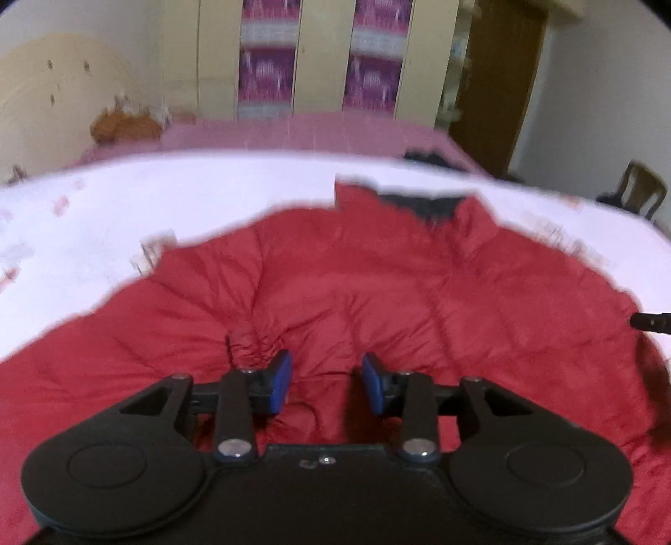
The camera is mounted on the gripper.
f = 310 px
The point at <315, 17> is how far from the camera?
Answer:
around 1.545m
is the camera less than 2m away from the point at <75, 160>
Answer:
yep
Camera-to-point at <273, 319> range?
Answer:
around 0.190m
